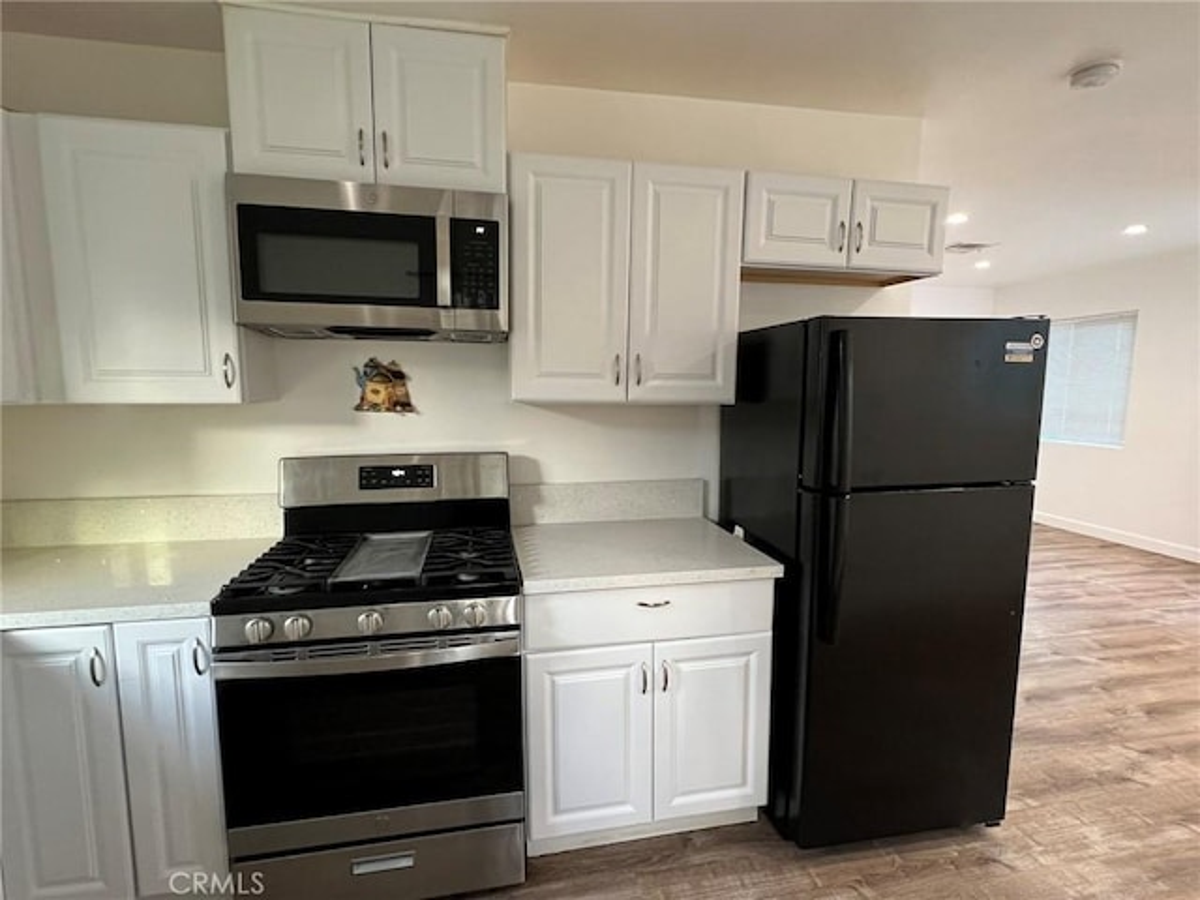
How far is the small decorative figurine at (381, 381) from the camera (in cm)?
209.0
